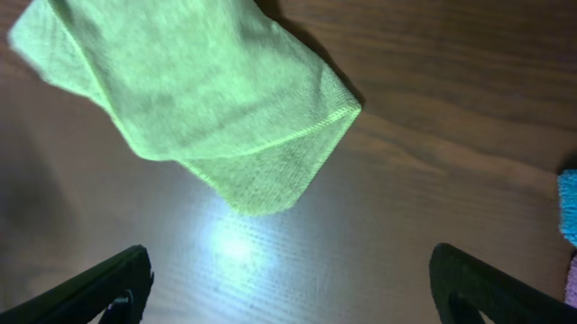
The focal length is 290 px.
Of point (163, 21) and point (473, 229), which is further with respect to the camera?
point (163, 21)

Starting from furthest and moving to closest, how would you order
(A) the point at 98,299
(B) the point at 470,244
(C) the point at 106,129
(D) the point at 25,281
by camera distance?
(D) the point at 25,281 → (C) the point at 106,129 → (B) the point at 470,244 → (A) the point at 98,299

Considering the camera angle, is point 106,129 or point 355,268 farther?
point 106,129

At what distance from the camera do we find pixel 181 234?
0.262 metres

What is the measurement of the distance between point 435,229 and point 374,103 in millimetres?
104

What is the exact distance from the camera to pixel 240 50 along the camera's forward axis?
226 mm

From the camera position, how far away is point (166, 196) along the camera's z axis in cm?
26.0

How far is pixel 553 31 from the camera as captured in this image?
18.5 centimetres

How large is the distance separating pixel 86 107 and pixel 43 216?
12.6 cm

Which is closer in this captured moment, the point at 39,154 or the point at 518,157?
the point at 518,157

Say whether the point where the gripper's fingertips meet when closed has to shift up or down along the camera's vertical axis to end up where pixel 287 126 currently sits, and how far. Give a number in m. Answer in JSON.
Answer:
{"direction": "up", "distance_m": 0.061}

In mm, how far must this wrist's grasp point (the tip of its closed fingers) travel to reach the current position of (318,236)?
146

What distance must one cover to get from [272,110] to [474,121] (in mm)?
144

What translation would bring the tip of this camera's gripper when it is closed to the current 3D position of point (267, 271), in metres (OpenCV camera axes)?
(-0.016, 0.060, 0.154)

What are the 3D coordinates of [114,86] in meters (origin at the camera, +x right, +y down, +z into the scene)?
(-0.150, -0.065, 0.255)

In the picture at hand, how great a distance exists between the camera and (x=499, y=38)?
191 mm

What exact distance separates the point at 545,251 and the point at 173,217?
0.948 feet

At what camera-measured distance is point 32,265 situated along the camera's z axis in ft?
1.005

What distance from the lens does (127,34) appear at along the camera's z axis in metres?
0.245

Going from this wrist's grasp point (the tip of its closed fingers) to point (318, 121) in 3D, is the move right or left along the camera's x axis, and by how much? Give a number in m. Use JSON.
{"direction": "right", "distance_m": 0.025}

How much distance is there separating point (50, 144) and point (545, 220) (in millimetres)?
420

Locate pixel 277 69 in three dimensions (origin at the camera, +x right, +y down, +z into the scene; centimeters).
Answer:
(-0.7, -7.0, 22.4)

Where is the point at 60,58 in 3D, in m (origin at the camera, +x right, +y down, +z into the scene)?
(-0.204, -0.092, 0.263)

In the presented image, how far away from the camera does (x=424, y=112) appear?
0.207m

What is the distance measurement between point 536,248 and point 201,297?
0.883 ft

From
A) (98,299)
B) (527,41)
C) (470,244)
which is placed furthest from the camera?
(470,244)

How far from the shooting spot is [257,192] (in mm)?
241
